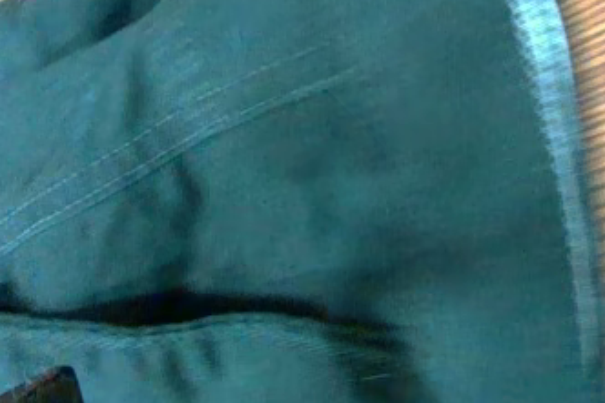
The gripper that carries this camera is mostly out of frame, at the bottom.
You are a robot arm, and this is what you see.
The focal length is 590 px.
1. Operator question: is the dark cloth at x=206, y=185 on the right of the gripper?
nope
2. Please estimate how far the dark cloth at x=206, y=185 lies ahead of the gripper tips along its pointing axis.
3.6 inches in the pointing direction.
